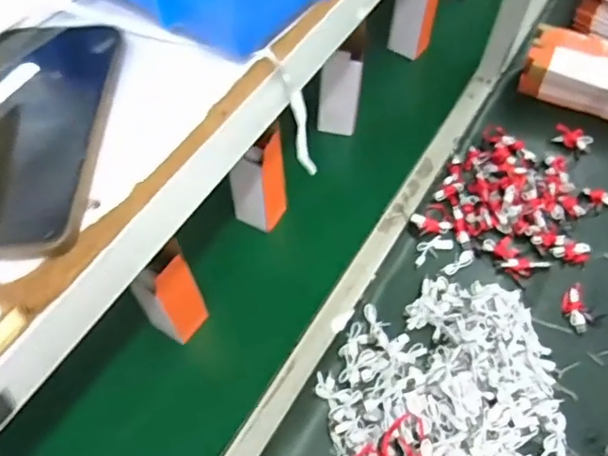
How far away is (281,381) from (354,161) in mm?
562

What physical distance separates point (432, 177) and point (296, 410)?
467 mm

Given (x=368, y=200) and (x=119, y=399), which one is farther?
(x=368, y=200)

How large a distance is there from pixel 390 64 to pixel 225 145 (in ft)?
2.93

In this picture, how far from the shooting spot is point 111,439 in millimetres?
992

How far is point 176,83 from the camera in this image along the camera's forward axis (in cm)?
32.1

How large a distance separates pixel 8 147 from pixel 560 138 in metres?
0.96

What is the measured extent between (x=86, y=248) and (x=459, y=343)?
0.59 metres

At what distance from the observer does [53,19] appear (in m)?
0.35

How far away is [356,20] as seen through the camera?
42.9 centimetres

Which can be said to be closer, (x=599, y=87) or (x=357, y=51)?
(x=357, y=51)

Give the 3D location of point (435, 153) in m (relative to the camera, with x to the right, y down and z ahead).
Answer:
(0.241, -0.137, 0.995)

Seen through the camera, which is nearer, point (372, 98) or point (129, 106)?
point (129, 106)

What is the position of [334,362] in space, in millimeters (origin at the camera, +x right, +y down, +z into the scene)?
(44, 192, 780)

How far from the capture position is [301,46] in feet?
1.20

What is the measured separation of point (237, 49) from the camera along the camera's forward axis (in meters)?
0.32

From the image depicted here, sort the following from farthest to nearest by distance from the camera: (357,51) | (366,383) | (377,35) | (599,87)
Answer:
1. (377,35)
2. (599,87)
3. (357,51)
4. (366,383)

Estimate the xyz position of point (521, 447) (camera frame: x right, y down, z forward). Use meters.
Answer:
(0.289, 0.290, 0.709)

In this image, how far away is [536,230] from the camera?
0.89 metres

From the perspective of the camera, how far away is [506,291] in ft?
2.67

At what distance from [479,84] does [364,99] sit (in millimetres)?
236

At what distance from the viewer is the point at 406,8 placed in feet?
3.45

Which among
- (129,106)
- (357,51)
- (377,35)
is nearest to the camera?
(129,106)
